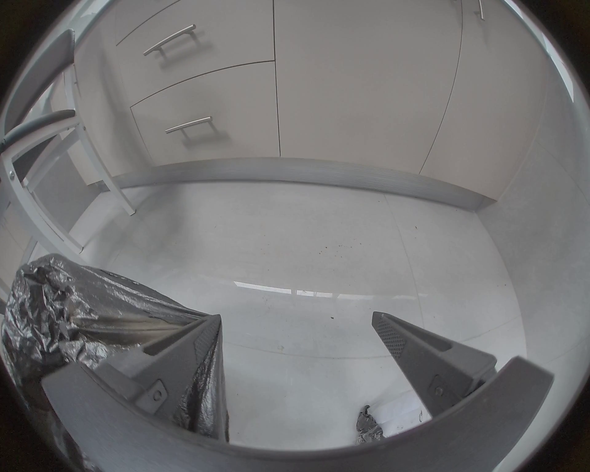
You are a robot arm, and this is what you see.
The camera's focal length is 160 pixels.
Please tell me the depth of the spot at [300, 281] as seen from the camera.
About 11.6 inches.

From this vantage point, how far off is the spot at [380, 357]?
It's 8.1 inches away.

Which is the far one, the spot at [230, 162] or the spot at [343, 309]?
The spot at [230, 162] is deeper.

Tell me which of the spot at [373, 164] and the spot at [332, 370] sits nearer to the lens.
Going with the spot at [332, 370].

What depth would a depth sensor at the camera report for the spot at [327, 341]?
Close to 9.0 inches.

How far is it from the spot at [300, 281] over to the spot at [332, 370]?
I'd say 6.5 inches.

